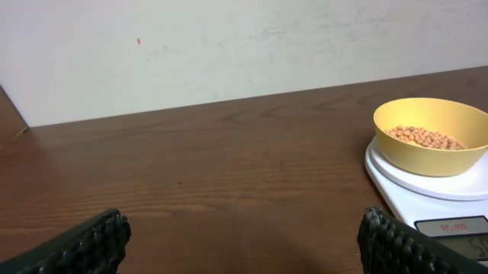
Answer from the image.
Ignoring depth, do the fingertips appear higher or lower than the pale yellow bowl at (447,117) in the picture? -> Lower
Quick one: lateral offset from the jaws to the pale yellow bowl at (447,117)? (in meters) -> 0.259 m right
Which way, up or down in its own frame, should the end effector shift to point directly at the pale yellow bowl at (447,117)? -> Down
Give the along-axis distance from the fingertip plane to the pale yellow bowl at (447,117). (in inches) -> 8.8 in
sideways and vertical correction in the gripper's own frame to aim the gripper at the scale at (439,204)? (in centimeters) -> 19.7 cm right, 9.8 cm down
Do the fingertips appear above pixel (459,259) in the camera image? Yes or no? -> Yes
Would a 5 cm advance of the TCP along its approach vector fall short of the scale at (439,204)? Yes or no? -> Yes
